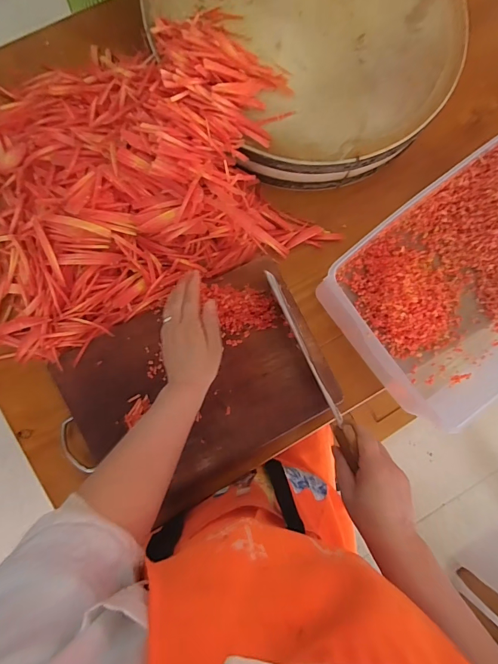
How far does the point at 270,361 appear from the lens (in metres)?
0.49

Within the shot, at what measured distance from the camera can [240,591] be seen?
0.23 meters

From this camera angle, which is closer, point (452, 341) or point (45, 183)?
point (45, 183)

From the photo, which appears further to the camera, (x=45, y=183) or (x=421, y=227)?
(x=421, y=227)

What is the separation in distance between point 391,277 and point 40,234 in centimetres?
46.1

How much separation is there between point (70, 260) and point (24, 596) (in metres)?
0.35

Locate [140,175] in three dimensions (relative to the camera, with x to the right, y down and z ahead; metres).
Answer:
(-0.129, -0.186, 0.436)

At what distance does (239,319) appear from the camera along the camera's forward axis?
0.49 m

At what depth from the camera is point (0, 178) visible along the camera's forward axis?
1.643 feet

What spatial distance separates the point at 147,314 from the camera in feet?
1.59

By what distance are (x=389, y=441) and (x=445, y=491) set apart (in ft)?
0.82

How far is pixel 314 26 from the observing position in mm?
474

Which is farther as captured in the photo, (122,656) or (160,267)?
(160,267)

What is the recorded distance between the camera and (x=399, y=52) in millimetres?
483

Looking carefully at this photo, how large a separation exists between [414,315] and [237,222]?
275 millimetres

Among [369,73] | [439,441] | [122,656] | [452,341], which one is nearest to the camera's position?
[122,656]

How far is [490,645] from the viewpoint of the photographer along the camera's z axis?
319mm

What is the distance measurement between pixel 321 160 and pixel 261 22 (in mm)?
193

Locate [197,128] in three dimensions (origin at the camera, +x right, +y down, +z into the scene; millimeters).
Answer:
(-60, -238, 429)

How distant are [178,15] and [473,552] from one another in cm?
166.3

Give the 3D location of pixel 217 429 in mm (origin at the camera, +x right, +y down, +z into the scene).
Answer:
(-41, 127, 482)

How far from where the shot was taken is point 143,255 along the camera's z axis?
0.47 meters

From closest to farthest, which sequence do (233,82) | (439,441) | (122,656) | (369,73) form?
(122,656) → (233,82) → (369,73) → (439,441)
